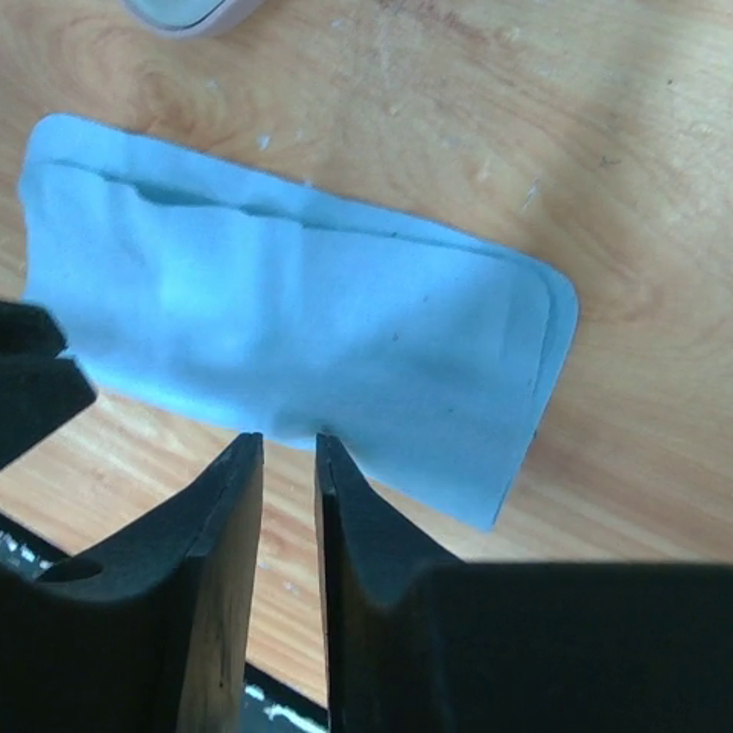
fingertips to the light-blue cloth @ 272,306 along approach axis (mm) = 31
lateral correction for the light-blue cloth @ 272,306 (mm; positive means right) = -4
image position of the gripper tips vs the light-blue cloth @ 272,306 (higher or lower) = lower
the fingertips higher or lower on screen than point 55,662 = higher
